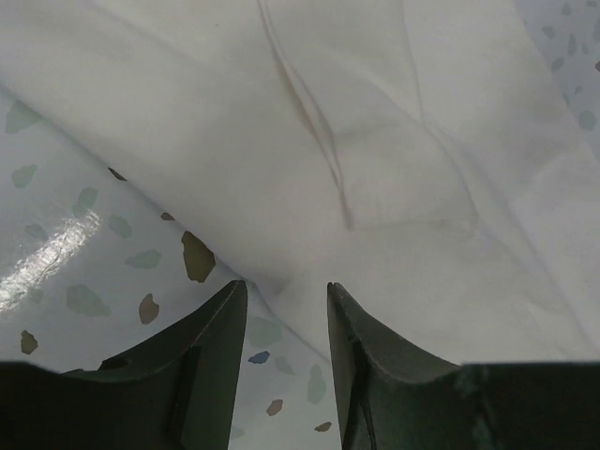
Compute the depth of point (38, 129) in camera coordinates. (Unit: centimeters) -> 14.3 centimeters.
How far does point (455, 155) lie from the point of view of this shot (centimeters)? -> 21.2 centimeters.
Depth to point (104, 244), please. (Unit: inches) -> 6.2 inches.
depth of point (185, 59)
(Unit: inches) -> 6.2 inches.
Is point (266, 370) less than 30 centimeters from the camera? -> Yes.
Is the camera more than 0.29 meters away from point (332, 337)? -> No.
